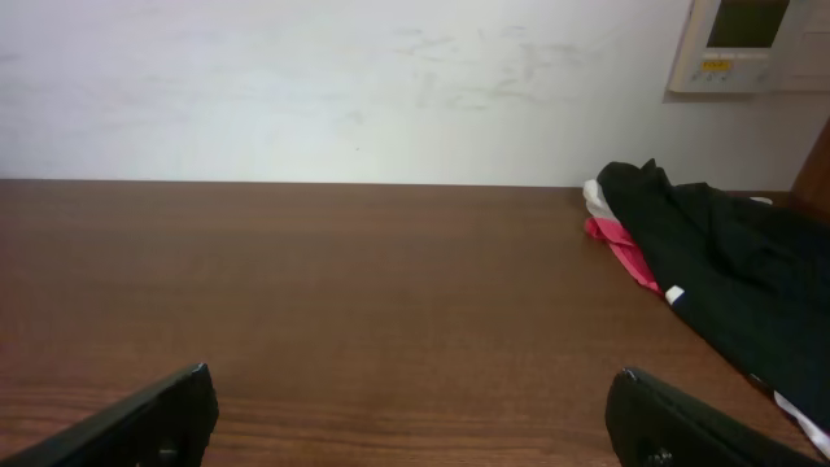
**Question:** How far do the fingertips need to slide left or right to match up with the dark cloth at 730,247, in cm? Answer in JSON. Count right as positive.
**Answer:** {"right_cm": 31.0}

**Question:** Please estimate how far the dark cloth at 730,247 lies ahead of the gripper tips along its pointing axis. (in cm) Answer in JSON.
**Answer:** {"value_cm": 29.5}

